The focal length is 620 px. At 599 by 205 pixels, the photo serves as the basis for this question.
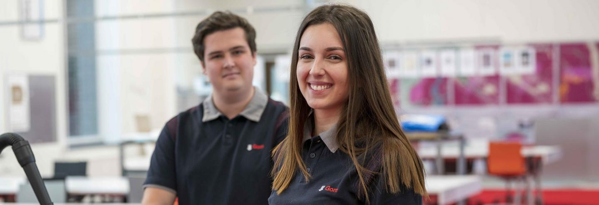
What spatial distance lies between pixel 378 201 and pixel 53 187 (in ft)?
11.1

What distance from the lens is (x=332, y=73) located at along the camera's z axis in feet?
4.49

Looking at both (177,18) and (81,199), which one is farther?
(177,18)

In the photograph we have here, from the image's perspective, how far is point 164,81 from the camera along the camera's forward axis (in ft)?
29.9

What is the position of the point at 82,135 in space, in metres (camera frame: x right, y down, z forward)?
(-3.04, 0.46, 8.63)

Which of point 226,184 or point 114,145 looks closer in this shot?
point 226,184

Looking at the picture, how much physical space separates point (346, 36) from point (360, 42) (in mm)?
33

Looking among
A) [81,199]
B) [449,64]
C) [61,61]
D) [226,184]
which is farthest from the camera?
[449,64]

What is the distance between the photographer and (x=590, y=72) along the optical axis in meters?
9.40

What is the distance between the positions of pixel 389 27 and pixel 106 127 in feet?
15.8

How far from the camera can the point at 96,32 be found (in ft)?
28.4

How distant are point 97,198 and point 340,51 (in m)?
4.59

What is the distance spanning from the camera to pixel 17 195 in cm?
421

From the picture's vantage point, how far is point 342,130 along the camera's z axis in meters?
1.42

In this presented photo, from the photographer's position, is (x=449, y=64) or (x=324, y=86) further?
(x=449, y=64)

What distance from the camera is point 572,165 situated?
923cm

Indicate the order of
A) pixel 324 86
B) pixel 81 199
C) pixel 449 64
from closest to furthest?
pixel 324 86 → pixel 81 199 → pixel 449 64

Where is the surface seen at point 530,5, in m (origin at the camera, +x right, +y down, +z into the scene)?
(3.72, -1.56, 9.94)

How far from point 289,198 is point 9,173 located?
20.5ft

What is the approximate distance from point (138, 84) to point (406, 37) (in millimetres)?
4433

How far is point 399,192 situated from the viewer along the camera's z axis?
125 cm

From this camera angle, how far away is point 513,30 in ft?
32.9

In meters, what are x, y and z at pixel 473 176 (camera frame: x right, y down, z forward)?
(1.53, 0.65, 5.46)
